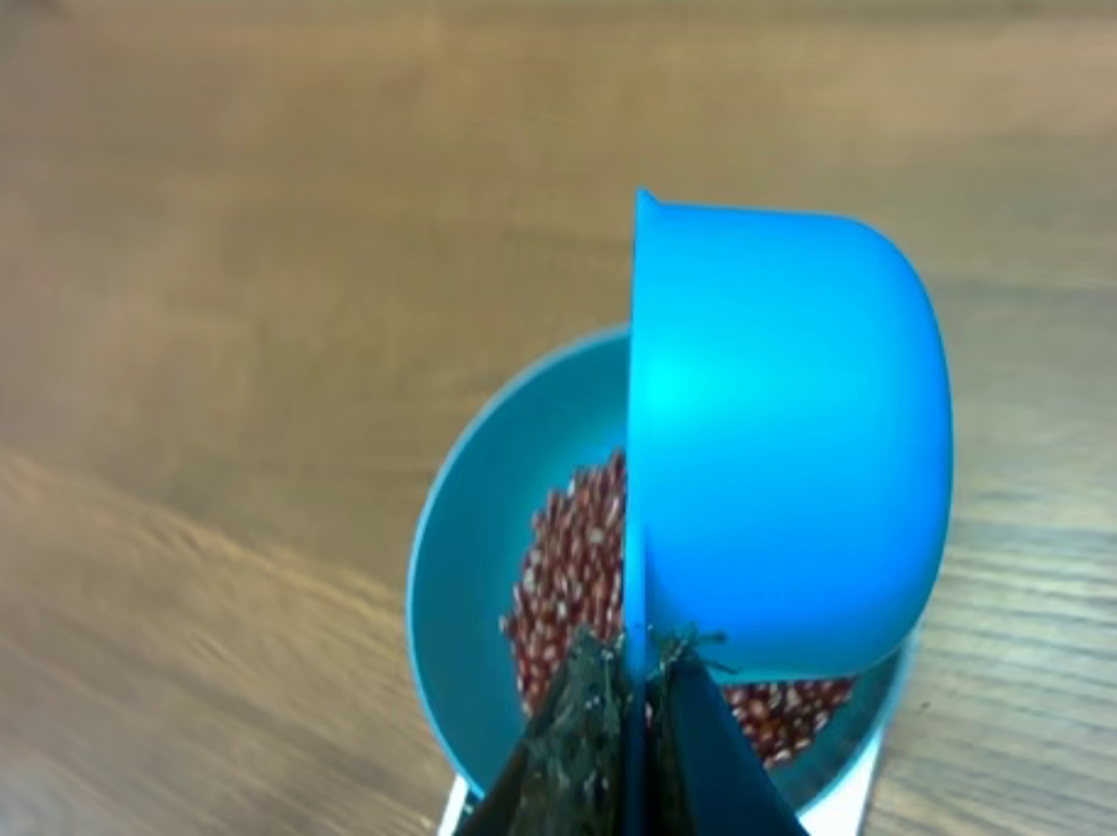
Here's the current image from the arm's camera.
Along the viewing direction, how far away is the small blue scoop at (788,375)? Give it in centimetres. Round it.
11 centimetres.

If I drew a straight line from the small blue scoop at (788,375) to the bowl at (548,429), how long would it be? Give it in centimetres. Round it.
roughly 21 centimetres

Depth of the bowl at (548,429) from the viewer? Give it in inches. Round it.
The camera is 12 inches from the bowl at (548,429).

